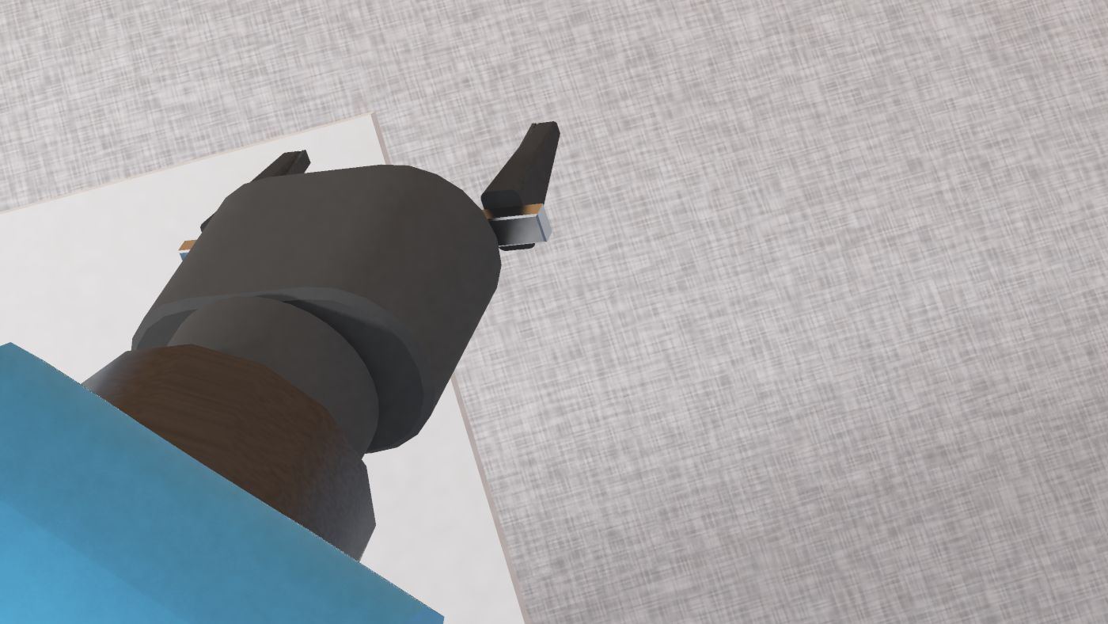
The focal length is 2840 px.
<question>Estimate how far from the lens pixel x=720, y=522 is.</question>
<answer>Measured from the camera, pixel x=720, y=522 is 65.2 inches away.</answer>
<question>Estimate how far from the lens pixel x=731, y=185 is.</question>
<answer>Measured from the camera, pixel x=731, y=185 is 68.5 inches away.</answer>
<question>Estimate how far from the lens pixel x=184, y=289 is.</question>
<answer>Measured from the camera, pixel x=184, y=289 is 28.1 inches away.</answer>
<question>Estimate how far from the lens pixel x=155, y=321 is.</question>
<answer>Measured from the camera, pixel x=155, y=321 is 28.0 inches away.</answer>
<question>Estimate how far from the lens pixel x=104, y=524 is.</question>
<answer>Measured from the camera, pixel x=104, y=524 is 23.3 inches away.</answer>
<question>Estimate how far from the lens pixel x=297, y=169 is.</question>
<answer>Measured from the camera, pixel x=297, y=169 is 31.8 inches away.</answer>
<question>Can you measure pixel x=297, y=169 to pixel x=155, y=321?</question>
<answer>Measured point to point, pixel x=297, y=169 and pixel x=155, y=321 are 4.3 inches apart.</answer>
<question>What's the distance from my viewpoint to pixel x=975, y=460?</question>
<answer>In this image, the depth of pixel x=975, y=460 is roughly 65.7 inches.</answer>
